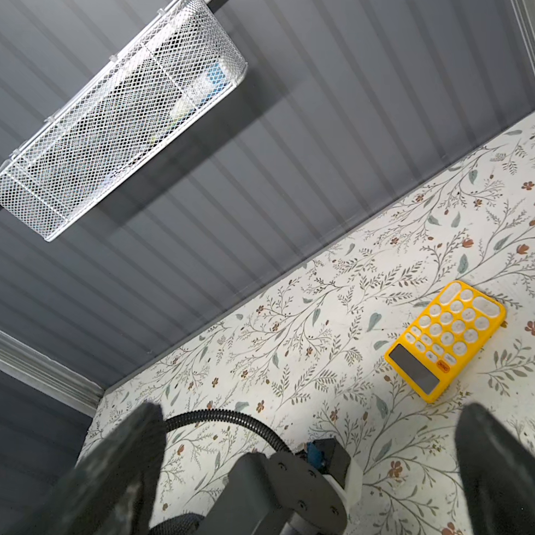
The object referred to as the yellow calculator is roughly 0.141 m long.
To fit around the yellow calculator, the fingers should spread 0.080 m.
